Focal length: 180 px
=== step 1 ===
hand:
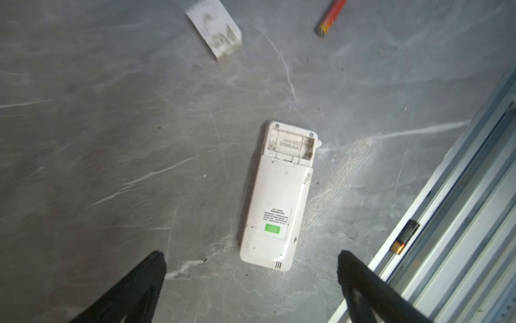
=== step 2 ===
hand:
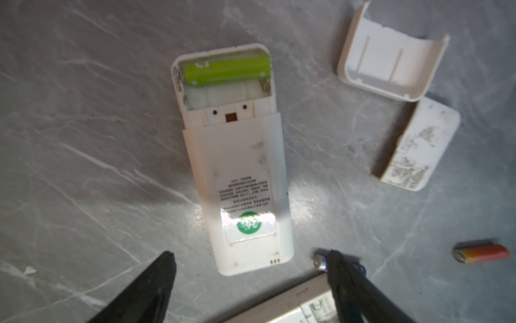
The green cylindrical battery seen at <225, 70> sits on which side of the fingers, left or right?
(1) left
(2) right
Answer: 1
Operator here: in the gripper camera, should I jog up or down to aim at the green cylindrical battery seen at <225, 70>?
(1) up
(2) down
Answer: 1
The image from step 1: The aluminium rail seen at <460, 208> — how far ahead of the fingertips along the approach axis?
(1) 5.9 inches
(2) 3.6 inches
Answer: 2
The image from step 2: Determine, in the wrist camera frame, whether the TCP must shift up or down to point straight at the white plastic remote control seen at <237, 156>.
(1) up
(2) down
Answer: 1
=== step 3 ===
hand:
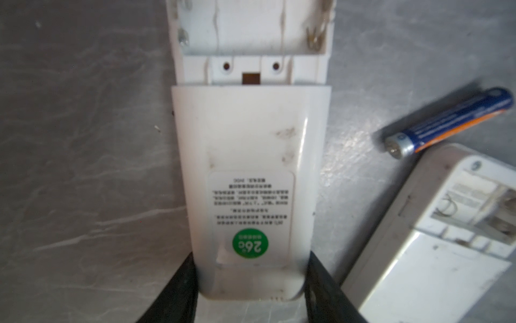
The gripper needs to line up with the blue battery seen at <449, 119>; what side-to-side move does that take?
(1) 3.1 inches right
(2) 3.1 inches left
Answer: 1
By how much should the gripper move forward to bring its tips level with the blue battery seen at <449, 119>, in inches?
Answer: 0.3 inches
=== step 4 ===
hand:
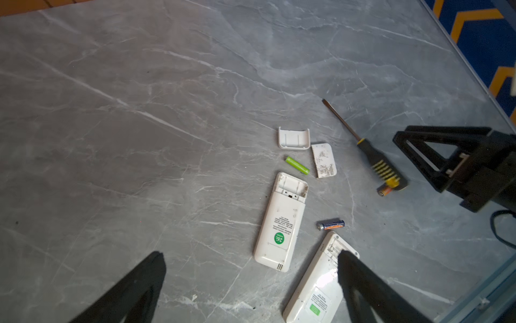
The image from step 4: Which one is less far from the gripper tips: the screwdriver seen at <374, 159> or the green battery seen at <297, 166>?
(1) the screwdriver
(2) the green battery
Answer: 2
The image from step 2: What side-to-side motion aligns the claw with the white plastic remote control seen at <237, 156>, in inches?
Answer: 0.3 inches left
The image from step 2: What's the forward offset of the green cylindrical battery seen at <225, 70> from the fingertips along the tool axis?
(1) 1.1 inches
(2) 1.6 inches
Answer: 2
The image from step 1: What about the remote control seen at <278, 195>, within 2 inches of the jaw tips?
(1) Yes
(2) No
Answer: 2
